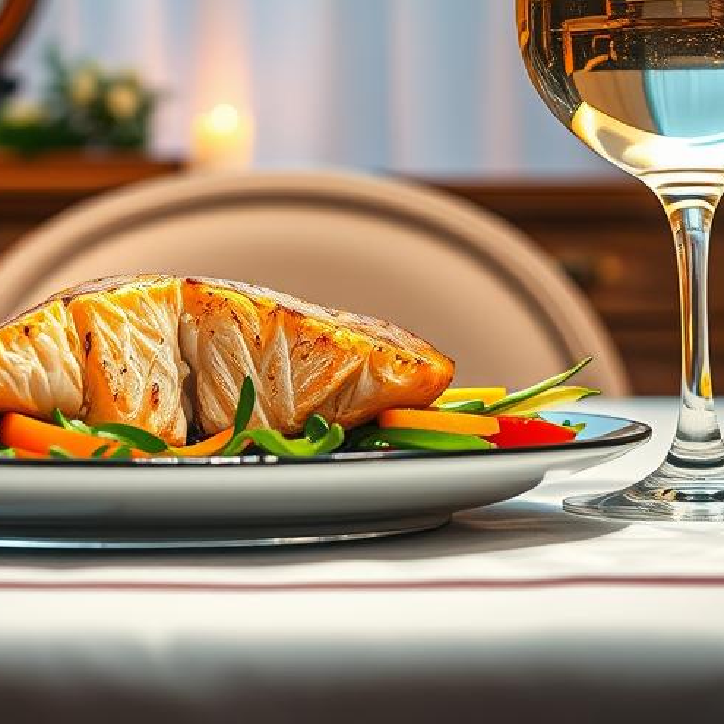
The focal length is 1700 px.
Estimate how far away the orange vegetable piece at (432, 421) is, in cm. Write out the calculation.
Edges: (379, 416), (500, 427)
Real span ~ 3.4 cm
Span in the image = sqrt((500 - 379)**2 + (427 - 416)**2) = 121 px
Distance from the camera = focal length * real span / span in the image = 1700 * 3.4 / 121 = 47.8 cm
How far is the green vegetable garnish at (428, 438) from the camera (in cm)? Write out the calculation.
Edges: (347, 439), (489, 442)
Real span ~ 3.8 cm
Span in the image = sqrt((489 - 347)**2 + (442 - 439)**2) = 142 px
Distance from the camera = focal length * real span / span in the image = 1700 * 3.8 / 142 = 45.5 cm
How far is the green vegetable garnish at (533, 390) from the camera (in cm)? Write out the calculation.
Edges: (483, 412), (594, 362)
Real span ~ 3.9 cm
Span in the image = sqrt((594 - 483)**2 + (412 - 362)**2) = 122 px
Distance from the camera = focal length * real span / span in the image = 1700 * 3.9 / 122 = 54.3 cm
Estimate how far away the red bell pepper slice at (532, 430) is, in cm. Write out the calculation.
Edges: (489, 436), (576, 436)
Real span ~ 2.5 cm
Span in the image = 576 - 489 = 87 px
Distance from the camera = focal length * real span / span in the image = 1700 * 2.5 / 87 = 48.9 cm
